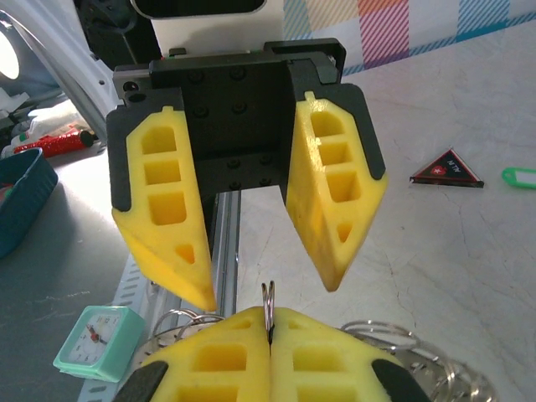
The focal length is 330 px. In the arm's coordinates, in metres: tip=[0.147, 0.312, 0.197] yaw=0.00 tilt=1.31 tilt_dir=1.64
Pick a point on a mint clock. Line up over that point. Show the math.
Mint clock: at (92, 340)
Where the gripper would land: below the image
Offset right in the image ≈ -0.212 m
Offset up in the image ≈ 0.098 m
Image right, in the arm's axes = (cos(yaw), sin(yaw)) = (cos(0.00), sin(0.00)) = (1.000, 0.000)
Image up, in the arm's axes = (-sin(yaw), cos(yaw)) = (0.000, 1.000)
Move = offset right × image right + offset up × image up = -0.212 × (1.000, 0.000) + 0.098 × (0.000, 1.000) = (-0.212, 0.098) m
Goal = tip + move = (0.147, 0.312) + (-0.212, 0.098) = (-0.065, 0.410) m
Distance to move = √((-0.212)² + 0.098²) = 0.234 m
Lined up before moving (within 0.02 m)? 0.234 ≥ 0.02, so no
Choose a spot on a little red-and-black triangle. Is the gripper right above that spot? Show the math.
Little red-and-black triangle: at (448, 170)
Where the gripper would land: below the image
Offset right in the image ≈ 0.160 m
Offset up in the image ≈ 0.242 m
Image right, in the arm's axes = (cos(yaw), sin(yaw)) = (cos(0.00), sin(0.00)) = (1.000, 0.000)
Image up, in the arm's axes = (-sin(yaw), cos(yaw)) = (0.000, 1.000)
Move = offset right × image right + offset up × image up = 0.160 × (1.000, 0.000) + 0.242 × (0.000, 1.000) = (0.160, 0.242) m
Goal = tip + move = (0.147, 0.312) + (0.160, 0.242) = (0.307, 0.554) m
Distance to move = √(0.160² + 0.242²) = 0.290 m
Lined up (within 0.02 m)? 0.290 ≥ 0.02, so no
